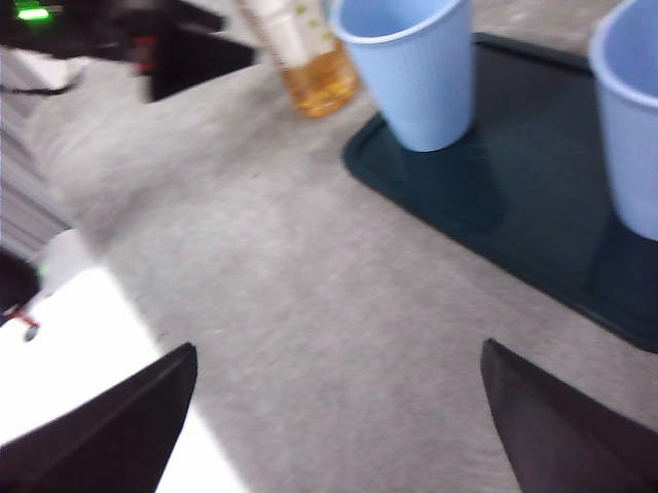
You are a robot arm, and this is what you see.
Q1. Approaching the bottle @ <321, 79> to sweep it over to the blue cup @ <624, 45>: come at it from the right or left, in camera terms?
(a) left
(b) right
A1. (a) left

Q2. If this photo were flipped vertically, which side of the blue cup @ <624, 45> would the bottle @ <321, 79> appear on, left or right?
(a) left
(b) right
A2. (a) left

